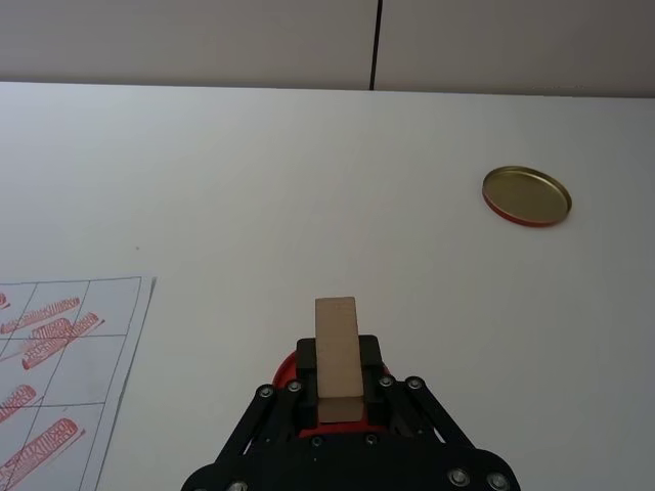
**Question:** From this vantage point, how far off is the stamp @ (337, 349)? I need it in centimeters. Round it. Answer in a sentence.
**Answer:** The estimated depth of the stamp @ (337, 349) from the camera is 16 cm.

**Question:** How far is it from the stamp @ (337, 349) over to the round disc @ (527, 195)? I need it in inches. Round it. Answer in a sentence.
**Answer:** As the crow flies, the stamp @ (337, 349) to the round disc @ (527, 195) is 9 in.

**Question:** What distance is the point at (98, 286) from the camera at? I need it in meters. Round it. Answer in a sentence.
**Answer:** Seen from the camera, the point at (98, 286) lies at a depth of 0.26 m.

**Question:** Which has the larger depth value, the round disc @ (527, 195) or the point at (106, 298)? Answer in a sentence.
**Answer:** Between the round disc @ (527, 195) and the point at (106, 298), the greater distance from the camera belongs to the round disc @ (527, 195).

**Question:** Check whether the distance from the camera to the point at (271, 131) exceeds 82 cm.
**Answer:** no

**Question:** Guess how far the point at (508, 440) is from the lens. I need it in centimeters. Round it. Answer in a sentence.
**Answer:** The distance from the camera to the point at (508, 440) is 21 cm.

